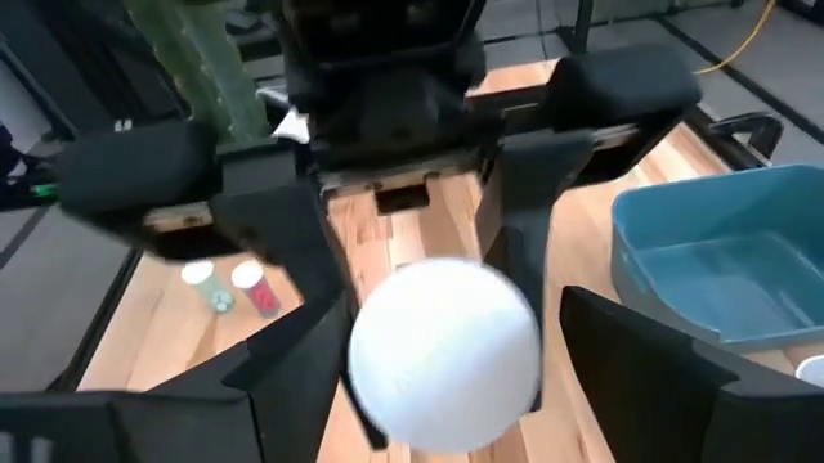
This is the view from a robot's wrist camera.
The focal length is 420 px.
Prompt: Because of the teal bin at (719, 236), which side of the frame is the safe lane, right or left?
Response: left

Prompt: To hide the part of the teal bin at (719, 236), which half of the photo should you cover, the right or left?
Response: right

